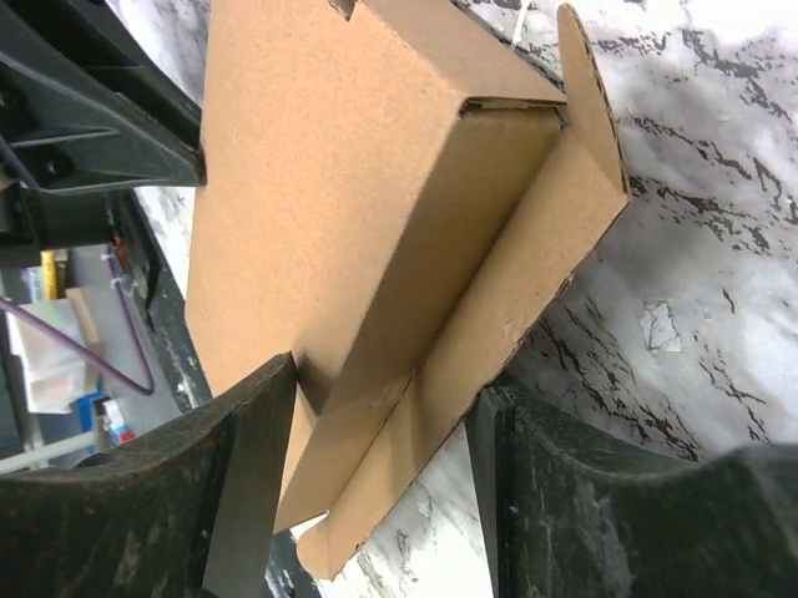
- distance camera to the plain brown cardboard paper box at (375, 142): 0.11 m
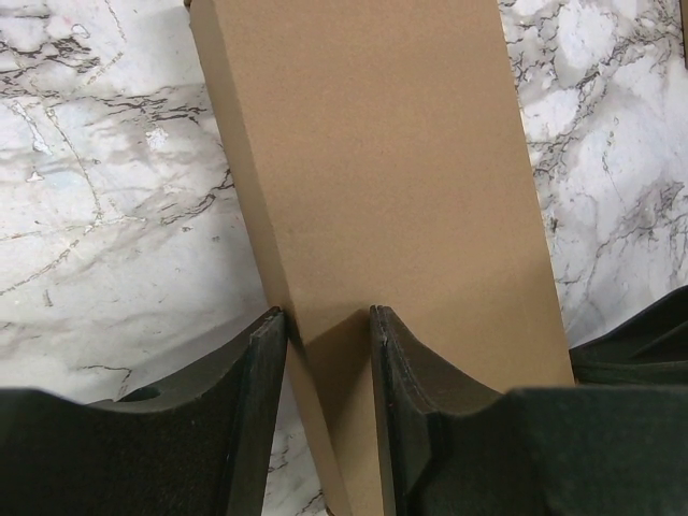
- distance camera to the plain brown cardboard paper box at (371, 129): 0.15 m
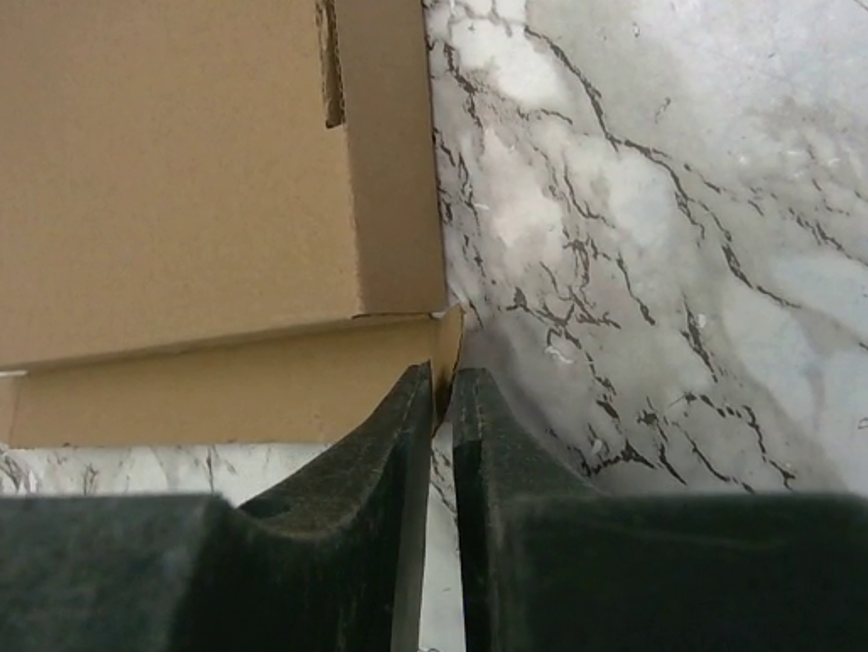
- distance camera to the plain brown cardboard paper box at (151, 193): 0.17 m
